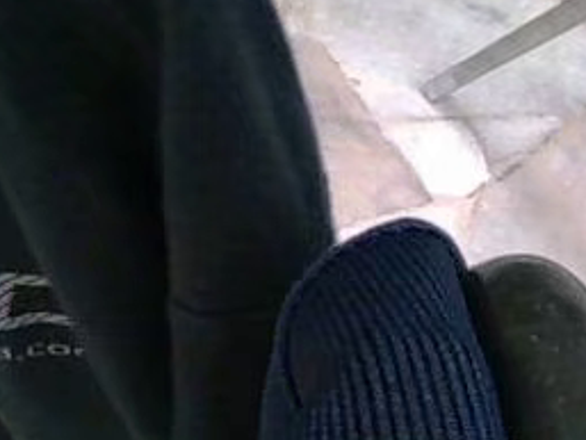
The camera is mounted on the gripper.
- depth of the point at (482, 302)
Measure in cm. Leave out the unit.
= 8.0
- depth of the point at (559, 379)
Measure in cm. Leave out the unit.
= 6.9
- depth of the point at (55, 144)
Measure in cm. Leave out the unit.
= 14.0
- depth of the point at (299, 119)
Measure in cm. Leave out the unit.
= 12.7
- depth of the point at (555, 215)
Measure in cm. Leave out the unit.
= 87.3
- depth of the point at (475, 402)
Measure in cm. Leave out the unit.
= 6.4
